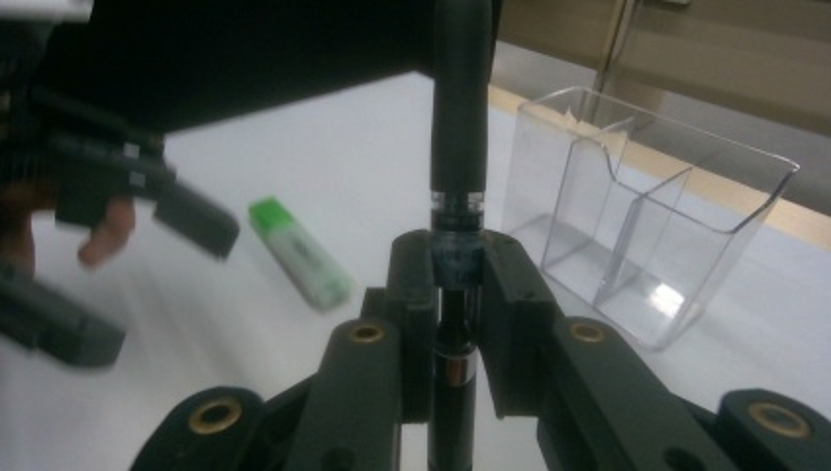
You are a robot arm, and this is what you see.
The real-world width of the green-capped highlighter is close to 2.7 centimetres.
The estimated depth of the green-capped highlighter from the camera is 26.3 centimetres.
